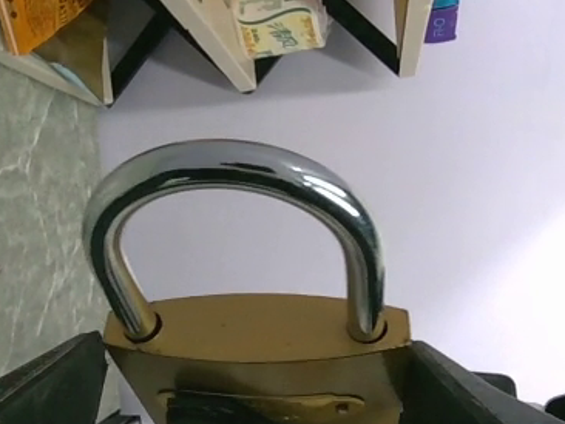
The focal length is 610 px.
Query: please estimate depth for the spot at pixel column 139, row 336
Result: roughly 0.125 metres
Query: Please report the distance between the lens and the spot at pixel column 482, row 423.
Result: roughly 0.089 metres
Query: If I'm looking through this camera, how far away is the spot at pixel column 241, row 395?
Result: roughly 0.133 metres
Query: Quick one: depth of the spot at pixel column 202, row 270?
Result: roughly 0.849 metres
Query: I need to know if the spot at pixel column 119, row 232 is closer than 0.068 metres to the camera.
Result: nope
